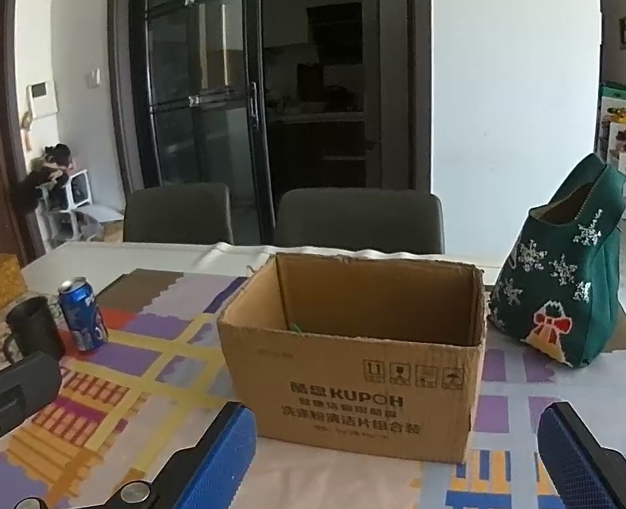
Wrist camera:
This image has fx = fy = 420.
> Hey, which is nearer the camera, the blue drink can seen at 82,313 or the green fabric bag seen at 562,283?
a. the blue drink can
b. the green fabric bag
b
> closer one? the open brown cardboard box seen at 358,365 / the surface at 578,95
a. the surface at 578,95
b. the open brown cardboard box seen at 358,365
b
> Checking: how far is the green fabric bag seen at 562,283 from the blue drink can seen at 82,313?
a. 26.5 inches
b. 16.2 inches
a
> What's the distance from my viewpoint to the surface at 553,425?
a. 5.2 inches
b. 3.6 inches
b
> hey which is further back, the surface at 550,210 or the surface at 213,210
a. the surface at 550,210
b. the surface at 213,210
b
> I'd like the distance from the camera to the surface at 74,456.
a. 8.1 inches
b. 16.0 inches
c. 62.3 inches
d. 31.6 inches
b
